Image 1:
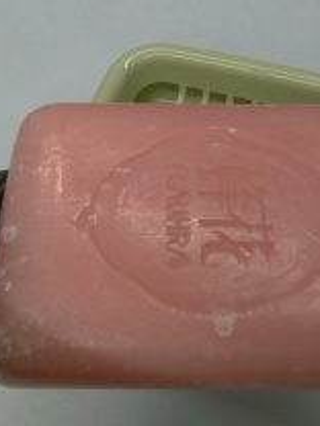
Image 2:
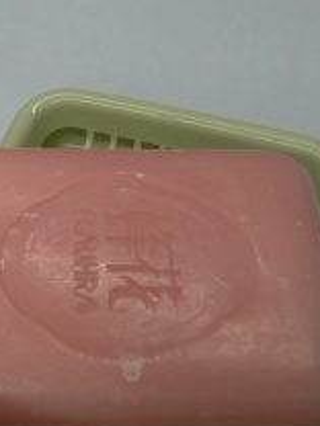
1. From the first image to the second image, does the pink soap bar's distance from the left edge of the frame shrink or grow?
shrink
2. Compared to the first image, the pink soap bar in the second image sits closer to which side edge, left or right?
left
